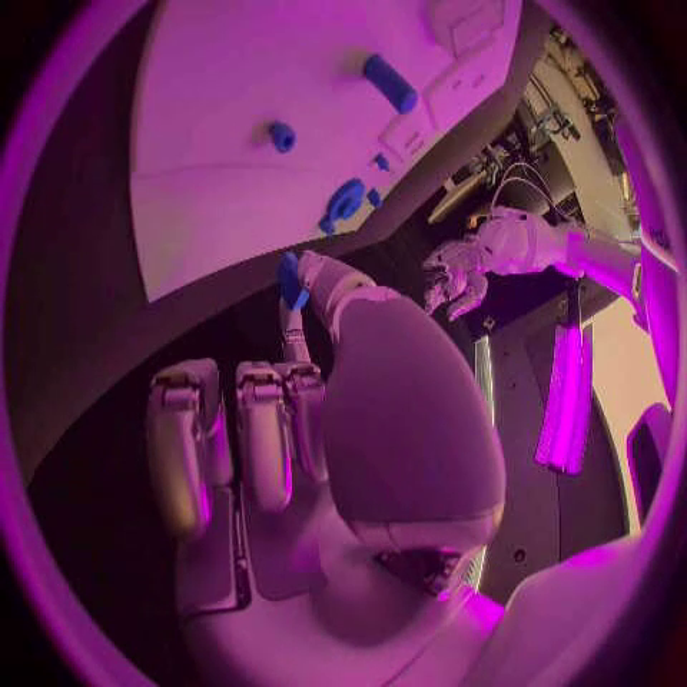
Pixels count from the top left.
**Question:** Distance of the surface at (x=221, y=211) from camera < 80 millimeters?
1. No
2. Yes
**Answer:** 1.

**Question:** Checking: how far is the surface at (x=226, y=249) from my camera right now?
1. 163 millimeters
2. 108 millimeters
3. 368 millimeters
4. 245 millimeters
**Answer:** 1.

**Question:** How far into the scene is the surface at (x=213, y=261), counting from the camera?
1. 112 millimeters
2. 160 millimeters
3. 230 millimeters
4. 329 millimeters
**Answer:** 2.

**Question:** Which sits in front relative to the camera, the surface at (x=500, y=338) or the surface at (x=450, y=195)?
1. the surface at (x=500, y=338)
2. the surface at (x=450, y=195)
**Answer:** 2.

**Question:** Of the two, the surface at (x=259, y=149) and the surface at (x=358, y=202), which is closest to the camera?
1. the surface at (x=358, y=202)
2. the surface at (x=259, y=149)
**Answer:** 2.

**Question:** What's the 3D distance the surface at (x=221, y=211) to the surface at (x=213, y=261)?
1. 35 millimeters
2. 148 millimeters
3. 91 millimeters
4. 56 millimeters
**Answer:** 4.

